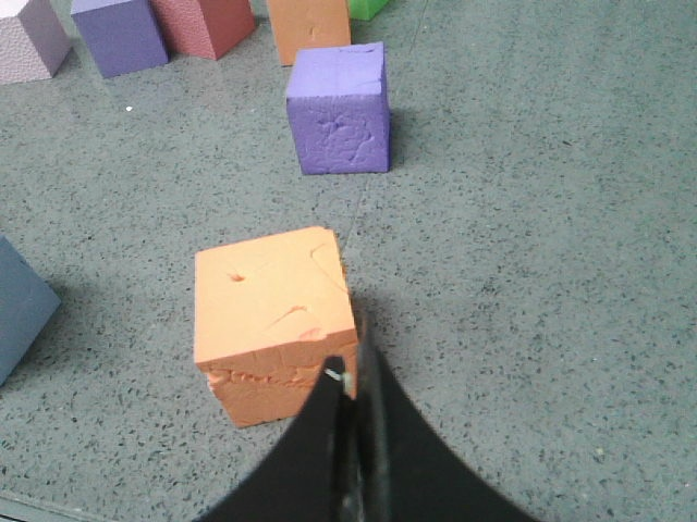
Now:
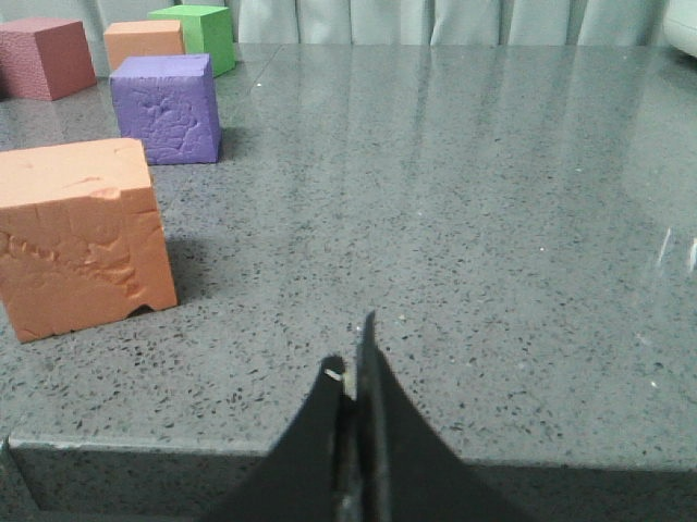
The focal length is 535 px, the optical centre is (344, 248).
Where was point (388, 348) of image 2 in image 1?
[584, 495]
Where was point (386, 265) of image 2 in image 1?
[581, 362]
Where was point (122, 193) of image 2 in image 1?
[328, 335]
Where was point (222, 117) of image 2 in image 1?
[388, 90]
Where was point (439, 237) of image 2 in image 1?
[644, 321]
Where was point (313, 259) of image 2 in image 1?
[498, 342]
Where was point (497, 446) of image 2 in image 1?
out of view
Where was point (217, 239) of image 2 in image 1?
[397, 299]
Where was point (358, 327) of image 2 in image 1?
[552, 458]
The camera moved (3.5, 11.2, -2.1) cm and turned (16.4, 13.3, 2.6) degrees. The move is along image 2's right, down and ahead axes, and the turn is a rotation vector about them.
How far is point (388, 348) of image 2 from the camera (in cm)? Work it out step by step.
In image 1: (584, 495)
Lens distortion: small
Without the rotation = (584, 495) rotated by (-16.4, -13.3, -2.6) degrees = (492, 672)
Disparity in y = 672 - 348 = 324 px
Pixels from centre = 672 - 248 = 424 px
Depth = (focal length * move down - pixels from centre * move ahead) / disparity = (535 * 11.2 - 424 * (-2.1)) / 324 = (5992 - (-890.4)) / 324 = 6882.4 / 324 = 21.2 cm
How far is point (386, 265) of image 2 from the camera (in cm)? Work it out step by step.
In image 1: (581, 362)
Lens distortion: small
Without the rotation = (581, 362) rotated by (-16.4, -13.3, -2.6) degrees = (468, 513)
Disparity in y = 513 - 265 = 248 px
Pixels from centre = 513 - 248 = 265 px
Depth = (focal length * move down - pixels from centre * move ahead) / disparity = (535 * 11.2 - 265 * (-2.1)) / 248 = (5992 - (-556.5)) / 248 = 6548.5 / 248 = 26.4 cm
